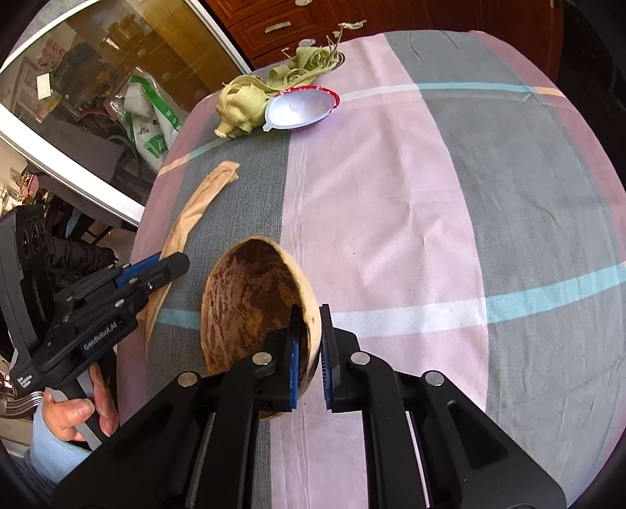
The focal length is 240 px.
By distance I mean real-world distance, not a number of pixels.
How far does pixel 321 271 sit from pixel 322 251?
0.044ft

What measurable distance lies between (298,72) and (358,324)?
271 mm

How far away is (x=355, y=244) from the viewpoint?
0.15 m

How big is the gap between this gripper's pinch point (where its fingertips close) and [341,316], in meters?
0.02

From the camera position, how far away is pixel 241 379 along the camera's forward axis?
67mm

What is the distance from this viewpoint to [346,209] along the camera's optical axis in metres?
0.16

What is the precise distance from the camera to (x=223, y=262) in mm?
137

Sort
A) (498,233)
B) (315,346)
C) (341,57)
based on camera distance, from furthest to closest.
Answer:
(341,57), (498,233), (315,346)

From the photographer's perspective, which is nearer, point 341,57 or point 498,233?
point 498,233

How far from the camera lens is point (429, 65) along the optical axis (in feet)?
0.61

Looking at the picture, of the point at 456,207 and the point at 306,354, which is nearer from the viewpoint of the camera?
the point at 306,354

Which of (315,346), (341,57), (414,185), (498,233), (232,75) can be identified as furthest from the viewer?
(232,75)

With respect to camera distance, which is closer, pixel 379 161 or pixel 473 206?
pixel 473 206

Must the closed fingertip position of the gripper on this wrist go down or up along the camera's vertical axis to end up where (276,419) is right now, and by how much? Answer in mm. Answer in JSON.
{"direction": "down", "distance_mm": 72}

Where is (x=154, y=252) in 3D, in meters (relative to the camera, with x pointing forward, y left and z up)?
(0.242, 0.183, 0.000)

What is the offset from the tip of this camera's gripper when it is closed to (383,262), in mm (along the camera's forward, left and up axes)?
(12, -44, 31)

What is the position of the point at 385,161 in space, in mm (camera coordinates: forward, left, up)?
(165, -57, 68)

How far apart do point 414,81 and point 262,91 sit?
0.16 meters

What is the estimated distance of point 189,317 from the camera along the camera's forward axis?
0.18m

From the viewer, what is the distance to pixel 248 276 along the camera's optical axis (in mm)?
145

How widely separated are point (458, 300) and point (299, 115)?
20.9cm

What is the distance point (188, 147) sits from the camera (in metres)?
0.30

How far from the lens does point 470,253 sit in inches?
4.76

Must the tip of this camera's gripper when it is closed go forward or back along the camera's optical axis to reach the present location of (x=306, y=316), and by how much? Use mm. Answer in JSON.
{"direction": "back", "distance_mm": 36}

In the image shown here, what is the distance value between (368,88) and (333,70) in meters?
0.07

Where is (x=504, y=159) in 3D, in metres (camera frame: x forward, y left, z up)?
(0.126, -0.147, 0.070)

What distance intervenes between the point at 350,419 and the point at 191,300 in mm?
159
